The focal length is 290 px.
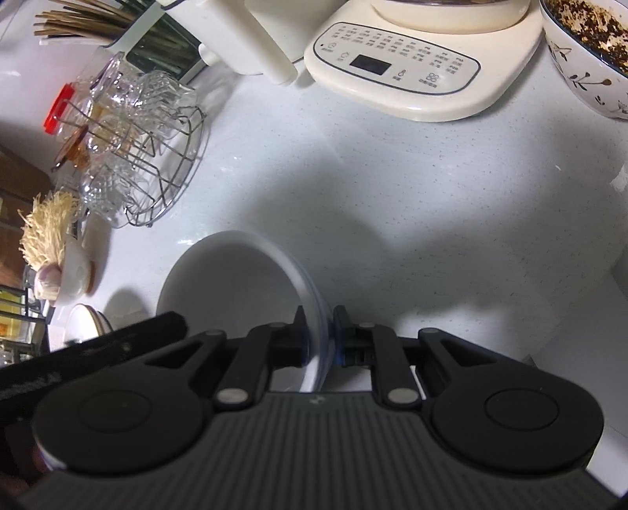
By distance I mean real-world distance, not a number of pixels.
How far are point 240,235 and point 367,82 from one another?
5.12 inches

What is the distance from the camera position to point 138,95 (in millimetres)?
229

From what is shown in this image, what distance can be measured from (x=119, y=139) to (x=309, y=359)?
0.271m

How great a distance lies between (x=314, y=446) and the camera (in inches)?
1.64

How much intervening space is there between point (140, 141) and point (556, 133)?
0.366 meters

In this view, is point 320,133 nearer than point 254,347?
No

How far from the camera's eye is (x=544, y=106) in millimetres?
147

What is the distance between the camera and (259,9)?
0.189 m

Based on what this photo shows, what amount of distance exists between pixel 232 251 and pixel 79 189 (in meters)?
0.221

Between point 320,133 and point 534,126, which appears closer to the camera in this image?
point 534,126

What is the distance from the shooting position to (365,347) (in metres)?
0.092

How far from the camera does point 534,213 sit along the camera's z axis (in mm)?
140

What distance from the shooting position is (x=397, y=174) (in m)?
0.186

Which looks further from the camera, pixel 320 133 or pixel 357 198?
pixel 320 133

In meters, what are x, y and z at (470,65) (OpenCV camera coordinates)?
(0.098, -0.113, 0.143)

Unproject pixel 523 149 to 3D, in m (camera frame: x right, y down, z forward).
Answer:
(0.136, -0.060, 0.151)

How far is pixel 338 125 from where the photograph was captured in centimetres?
21.8
